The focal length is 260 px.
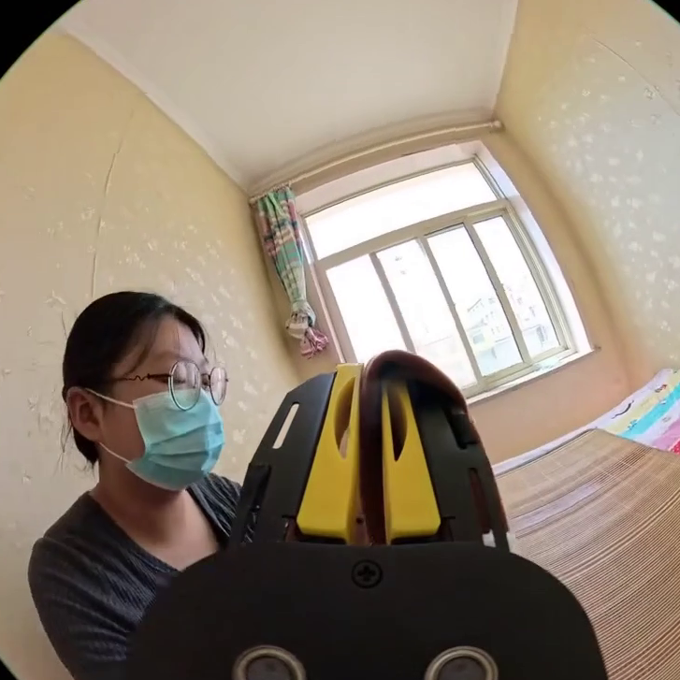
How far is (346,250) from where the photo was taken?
2.271 m

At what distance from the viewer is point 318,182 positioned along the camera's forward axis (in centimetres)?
211.9

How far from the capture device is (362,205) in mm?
2340

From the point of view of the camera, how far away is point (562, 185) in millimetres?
1437

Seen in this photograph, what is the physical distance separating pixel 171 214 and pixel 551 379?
8.501 feet

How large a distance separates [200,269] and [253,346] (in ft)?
1.830

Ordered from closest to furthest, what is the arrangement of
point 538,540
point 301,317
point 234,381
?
point 538,540
point 234,381
point 301,317

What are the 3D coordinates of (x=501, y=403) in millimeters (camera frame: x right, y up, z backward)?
(1098, -411, -1531)

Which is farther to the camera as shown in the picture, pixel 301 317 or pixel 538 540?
pixel 301 317

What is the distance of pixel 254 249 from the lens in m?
2.037

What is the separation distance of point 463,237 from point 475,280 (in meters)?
0.417

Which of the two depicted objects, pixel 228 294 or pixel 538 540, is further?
pixel 228 294

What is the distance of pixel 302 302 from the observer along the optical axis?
6.409 ft

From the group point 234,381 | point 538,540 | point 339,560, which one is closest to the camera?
point 339,560

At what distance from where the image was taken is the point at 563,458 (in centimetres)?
87.0

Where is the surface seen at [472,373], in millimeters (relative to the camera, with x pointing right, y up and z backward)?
(998, -237, -1800)

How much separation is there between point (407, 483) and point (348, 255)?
91.66 inches

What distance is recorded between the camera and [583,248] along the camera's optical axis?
1493 millimetres

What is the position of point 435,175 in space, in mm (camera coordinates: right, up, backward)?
(889, 1632, -2207)

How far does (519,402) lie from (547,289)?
995mm

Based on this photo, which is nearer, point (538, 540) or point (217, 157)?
point (538, 540)

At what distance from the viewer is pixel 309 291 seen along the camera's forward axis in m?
2.116

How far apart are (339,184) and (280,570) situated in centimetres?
258.5
